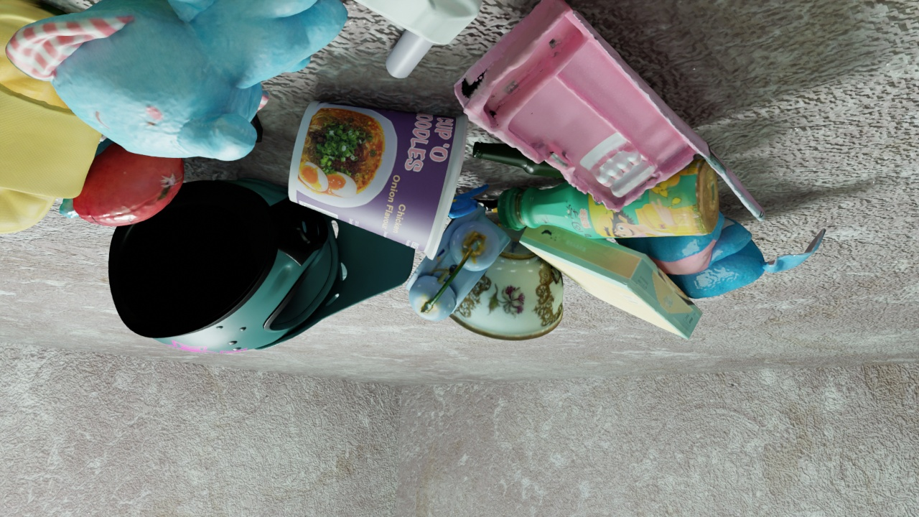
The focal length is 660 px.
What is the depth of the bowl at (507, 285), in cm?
80.6
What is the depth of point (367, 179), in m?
0.467
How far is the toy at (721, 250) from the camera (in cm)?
71.3
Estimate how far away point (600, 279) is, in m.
0.717
